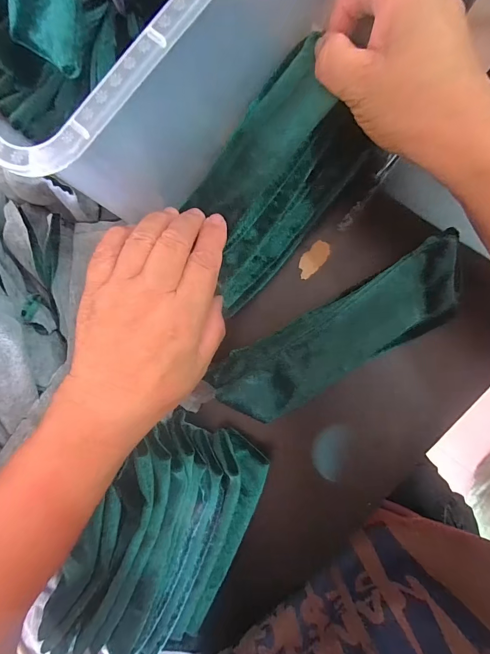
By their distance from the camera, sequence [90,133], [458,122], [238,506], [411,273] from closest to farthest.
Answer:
[90,133], [458,122], [411,273], [238,506]

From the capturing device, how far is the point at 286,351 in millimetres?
228

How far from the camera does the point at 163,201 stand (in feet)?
0.762

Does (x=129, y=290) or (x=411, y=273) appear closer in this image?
(x=129, y=290)

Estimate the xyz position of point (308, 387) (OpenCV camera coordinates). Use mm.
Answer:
(45, 44, 232)

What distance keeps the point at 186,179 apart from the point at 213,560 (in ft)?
0.943

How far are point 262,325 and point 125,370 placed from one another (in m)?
0.140

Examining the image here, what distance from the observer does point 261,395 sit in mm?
233

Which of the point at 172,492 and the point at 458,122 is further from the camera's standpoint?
the point at 172,492

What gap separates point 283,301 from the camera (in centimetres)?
29.3

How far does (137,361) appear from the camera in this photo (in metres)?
0.182

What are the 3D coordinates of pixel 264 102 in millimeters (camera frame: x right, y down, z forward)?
(12, -144, 225)

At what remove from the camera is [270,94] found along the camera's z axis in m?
0.225

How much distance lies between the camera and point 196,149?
239mm

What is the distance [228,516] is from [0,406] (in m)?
0.180

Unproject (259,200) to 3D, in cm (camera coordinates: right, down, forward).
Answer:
(0.9, -8.3, 22.7)

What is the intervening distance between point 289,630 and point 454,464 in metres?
0.945

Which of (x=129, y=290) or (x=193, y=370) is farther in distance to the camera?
(x=193, y=370)

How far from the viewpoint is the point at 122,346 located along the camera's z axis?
7.13 inches

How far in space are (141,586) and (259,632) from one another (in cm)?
9.6

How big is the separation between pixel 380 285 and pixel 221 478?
178 millimetres

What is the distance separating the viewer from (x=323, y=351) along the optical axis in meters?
0.227

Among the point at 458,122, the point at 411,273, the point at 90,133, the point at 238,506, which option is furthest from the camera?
the point at 238,506
